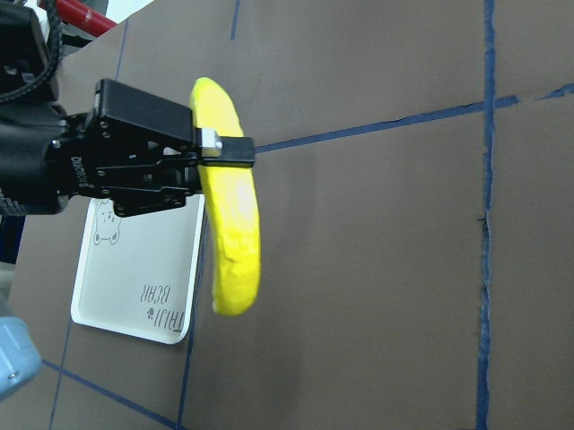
How far is pixel (x=343, y=141) from me, looking through this camera? Tell me briefly.
The camera is 49.9 cm from pixel (x=343, y=141).

How far is pixel (x=508, y=54) from me, looking through this camera? Tell me briefly.
The camera is 39.6 cm from pixel (x=508, y=54).

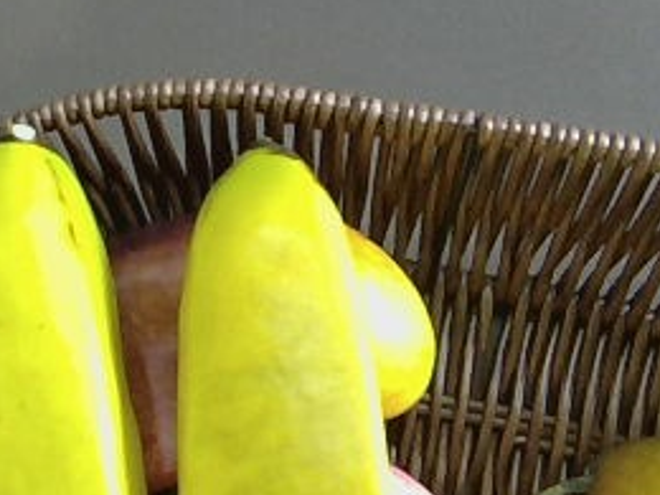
How far is pixel (x=16, y=151) from me, looking through this camera? Tell me briefly.
The camera is 22.8 cm from pixel (x=16, y=151).

How far is pixel (x=90, y=74) from me, looking through this camera? Tell me briefly.
The camera is 30.9 cm from pixel (x=90, y=74).

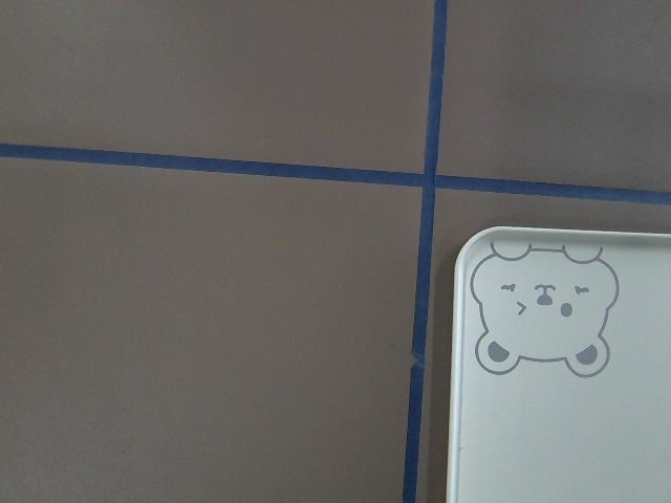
How far is pixel (x=428, y=407) from me, looking through this camera? Tell me briefly.
The camera is 36.5 cm from pixel (x=428, y=407).

How far is pixel (x=176, y=173) from me, looking through this camera? Tell me briefly.
The camera is 36.5 cm from pixel (x=176, y=173).

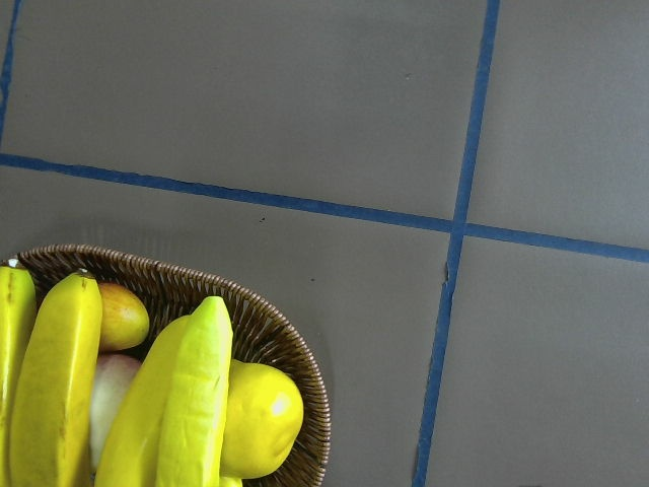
How far is pixel (x=119, y=342) from me, looking through this camera? Tell me briefly.
The camera is 34.1 cm from pixel (x=119, y=342).

How far is pixel (x=426, y=469) from me, looking through this camera? Tell me briefly.
The camera is 37.6 cm from pixel (x=426, y=469).

